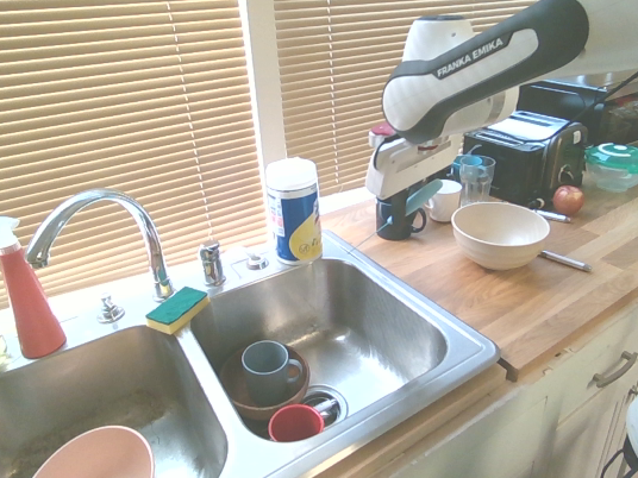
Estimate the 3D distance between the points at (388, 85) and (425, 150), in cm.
17.6
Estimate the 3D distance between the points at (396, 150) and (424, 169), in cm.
9.2
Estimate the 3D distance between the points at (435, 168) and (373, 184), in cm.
13.3
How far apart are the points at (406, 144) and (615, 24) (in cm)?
34.2
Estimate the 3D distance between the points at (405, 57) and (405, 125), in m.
0.15
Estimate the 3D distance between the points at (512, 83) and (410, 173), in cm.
29.0
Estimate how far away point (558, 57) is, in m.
0.41
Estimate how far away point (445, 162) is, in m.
0.80
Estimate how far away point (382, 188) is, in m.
0.70
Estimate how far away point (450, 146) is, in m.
0.78
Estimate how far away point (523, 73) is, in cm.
43.9
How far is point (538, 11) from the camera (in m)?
0.42
